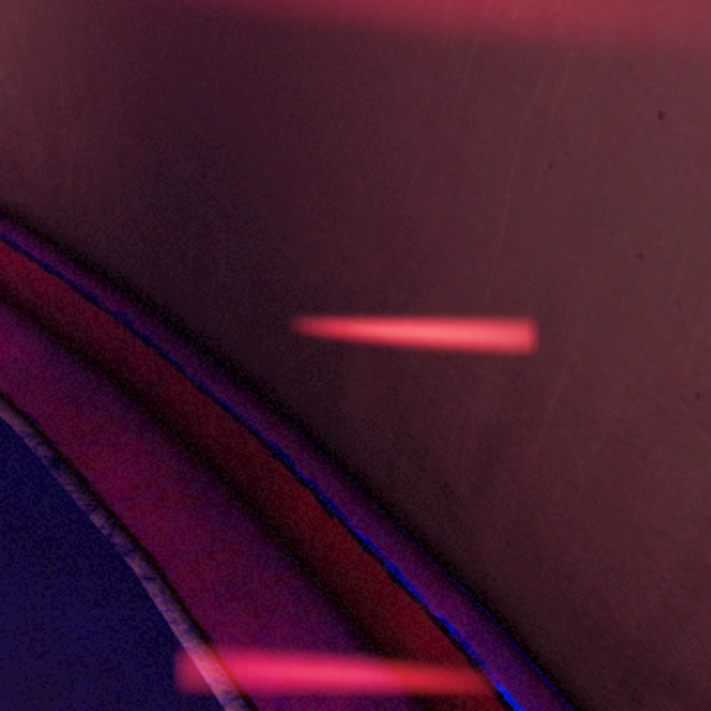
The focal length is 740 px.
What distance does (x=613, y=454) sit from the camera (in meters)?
5.98

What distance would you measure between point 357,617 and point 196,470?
144 inches

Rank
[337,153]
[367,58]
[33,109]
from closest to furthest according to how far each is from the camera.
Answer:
1. [367,58]
2. [337,153]
3. [33,109]

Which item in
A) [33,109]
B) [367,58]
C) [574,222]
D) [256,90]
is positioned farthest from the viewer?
[33,109]

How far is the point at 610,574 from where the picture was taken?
6.09 metres

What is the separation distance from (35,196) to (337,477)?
27.6ft

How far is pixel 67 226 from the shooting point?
13.6 metres

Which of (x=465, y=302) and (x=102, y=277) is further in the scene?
(x=102, y=277)

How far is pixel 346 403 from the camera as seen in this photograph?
9112mm

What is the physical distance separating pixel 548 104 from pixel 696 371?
2.42 meters

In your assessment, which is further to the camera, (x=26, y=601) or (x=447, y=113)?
(x=26, y=601)

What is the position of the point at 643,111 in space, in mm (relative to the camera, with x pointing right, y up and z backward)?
(2051, 1672, -5516)

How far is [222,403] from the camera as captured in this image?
10407mm

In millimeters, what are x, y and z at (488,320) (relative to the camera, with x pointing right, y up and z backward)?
(1258, 272, -6988)

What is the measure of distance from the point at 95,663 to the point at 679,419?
6.58 metres

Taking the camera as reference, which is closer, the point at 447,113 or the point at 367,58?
the point at 447,113

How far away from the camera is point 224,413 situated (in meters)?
10.4

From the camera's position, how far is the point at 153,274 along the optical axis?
40.0 feet

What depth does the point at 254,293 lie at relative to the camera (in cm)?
1022

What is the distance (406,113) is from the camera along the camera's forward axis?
7499mm

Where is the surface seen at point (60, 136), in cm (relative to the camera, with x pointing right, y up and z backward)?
(-475, 339, -1291)

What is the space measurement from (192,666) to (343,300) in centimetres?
457

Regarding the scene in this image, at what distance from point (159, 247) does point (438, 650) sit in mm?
7513
